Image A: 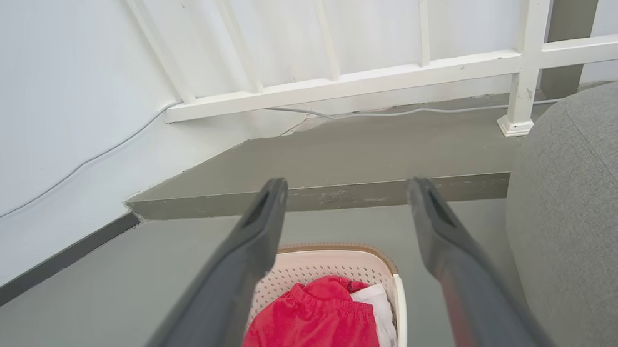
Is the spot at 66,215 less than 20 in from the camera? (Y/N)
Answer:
N
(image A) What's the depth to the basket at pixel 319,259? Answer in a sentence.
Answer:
From where the picture was taken, the basket at pixel 319,259 is about 19.9 in away.
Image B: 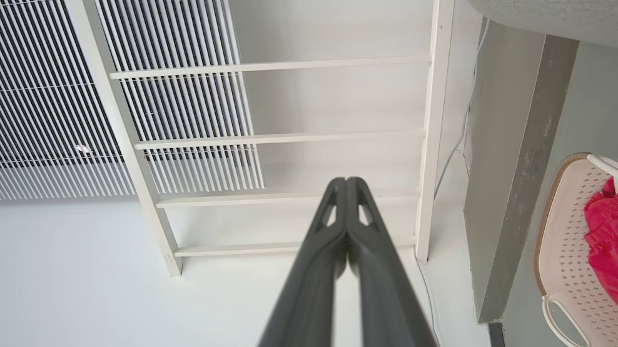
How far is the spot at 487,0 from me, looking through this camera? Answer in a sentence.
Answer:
From the lens, the spot at 487,0 is about 12.6 in away.
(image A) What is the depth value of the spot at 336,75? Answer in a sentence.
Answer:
The distance between the lens and the spot at 336,75 is 26.7 in.
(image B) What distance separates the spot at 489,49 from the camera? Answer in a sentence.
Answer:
Measured from the camera, the spot at 489,49 is 31.3 in away.
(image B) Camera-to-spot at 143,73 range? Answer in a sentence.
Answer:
By my estimate, the spot at 143,73 is 31.8 in from the camera.
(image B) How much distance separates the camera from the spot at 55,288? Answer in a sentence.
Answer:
The depth of the spot at 55,288 is 45.2 in.
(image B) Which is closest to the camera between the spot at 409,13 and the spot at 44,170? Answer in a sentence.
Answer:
Of the spot at 409,13 and the spot at 44,170, the one in front from the camera's view is the spot at 409,13.
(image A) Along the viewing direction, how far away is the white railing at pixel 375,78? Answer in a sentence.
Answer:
Looking through the camera, the white railing at pixel 375,78 is about 25.7 in away.
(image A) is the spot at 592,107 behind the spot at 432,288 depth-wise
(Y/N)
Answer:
N
